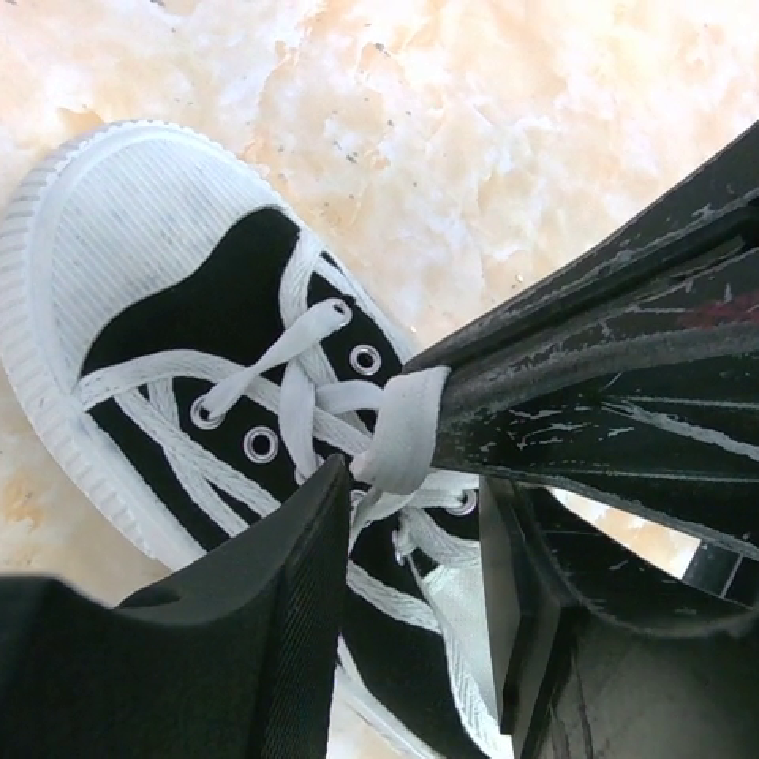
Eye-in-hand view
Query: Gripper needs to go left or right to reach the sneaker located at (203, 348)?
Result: Left
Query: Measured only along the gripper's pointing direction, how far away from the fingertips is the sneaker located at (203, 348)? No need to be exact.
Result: 4 cm
